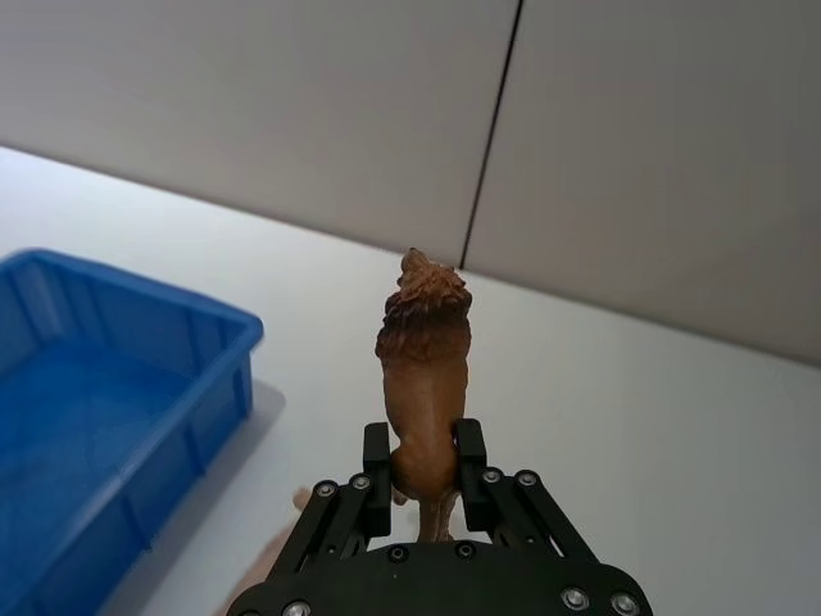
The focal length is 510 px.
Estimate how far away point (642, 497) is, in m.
0.325
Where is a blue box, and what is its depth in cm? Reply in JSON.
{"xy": [103, 384], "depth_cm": 33.6}
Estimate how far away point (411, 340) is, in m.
0.163
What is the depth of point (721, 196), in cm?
40.1
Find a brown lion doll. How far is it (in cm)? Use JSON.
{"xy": [425, 368], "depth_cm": 16.4}
